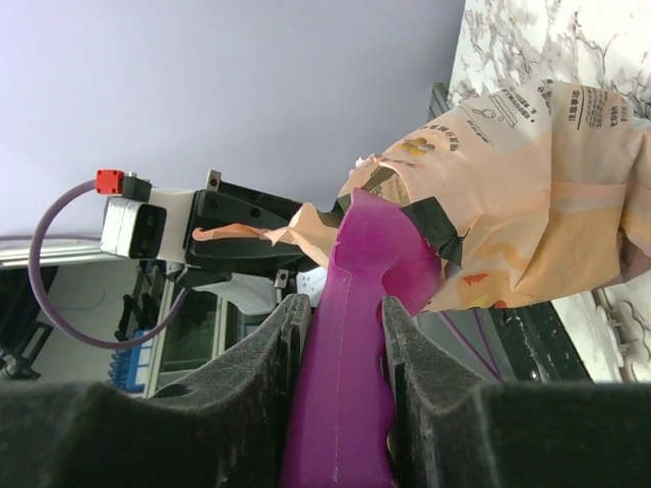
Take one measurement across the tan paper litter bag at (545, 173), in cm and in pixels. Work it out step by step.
Physical size ≈ 13.7 cm
Opposite edges: (530, 84), (567, 295)
Apparent size = √((567 − 530)² + (295 − 84)²) = 214 px
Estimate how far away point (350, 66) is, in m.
0.676
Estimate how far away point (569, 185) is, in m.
0.248
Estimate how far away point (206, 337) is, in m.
2.429
